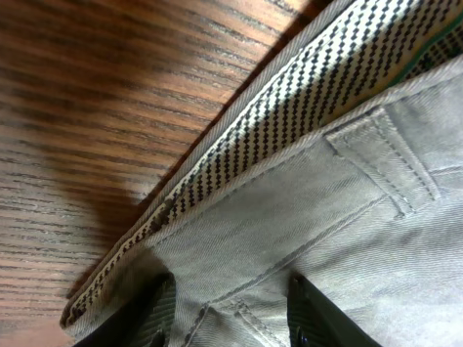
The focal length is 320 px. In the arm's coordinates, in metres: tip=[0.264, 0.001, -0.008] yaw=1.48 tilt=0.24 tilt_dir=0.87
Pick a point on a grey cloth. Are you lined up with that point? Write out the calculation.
Grey cloth: at (391, 209)
Going straight down, the gripper lands at: (226, 276)
Offset right in the picture ≈ 0.053 m
Offset up in the picture ≈ 0.018 m
Picture right, in the arm's axes = (cos(yaw), sin(yaw)) = (cos(1.48), sin(1.48)) = (0.091, 0.996)
Picture up, in the arm's axes = (-sin(yaw), cos(yaw)) = (-0.996, 0.091)
Move = offset right * picture right + offset up * picture up = 0.053 * (0.091, 0.996) + 0.018 * (-0.996, 0.091) = (-0.013, 0.054) m
New position = tip + move = (0.264, 0.001) + (-0.013, 0.054) = (0.251, 0.055) m
Distance to move = sqrt((-0.013)^2 + 0.054^2) = 0.056 m
Lined up (within 0.02 m)? 0.056 >= 0.02, so no
